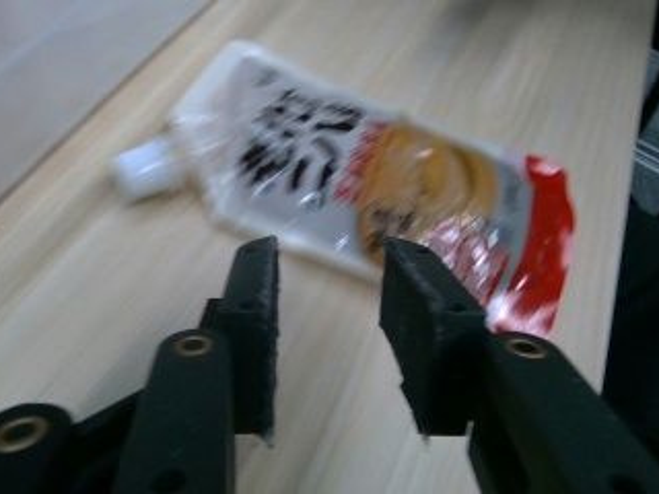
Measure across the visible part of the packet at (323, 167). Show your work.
Actual size ≈ 16.1 cm
Edges: (175, 109), (567, 264)
Apparent size = √((567 − 175)² + (264 − 109)²) = 422 px
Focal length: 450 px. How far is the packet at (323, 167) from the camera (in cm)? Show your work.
Distance = focal length × actual size ÷ apparent size = 450 × 16.1 ÷ 422 = 17.2 cm
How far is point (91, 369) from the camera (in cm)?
13.8
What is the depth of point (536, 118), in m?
0.224
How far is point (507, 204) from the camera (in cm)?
16.8
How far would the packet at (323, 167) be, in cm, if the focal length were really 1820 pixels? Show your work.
Distance = focal length × actual size ÷ apparent size = 1820 × 16.1 ÷ 422 = 69.4 cm
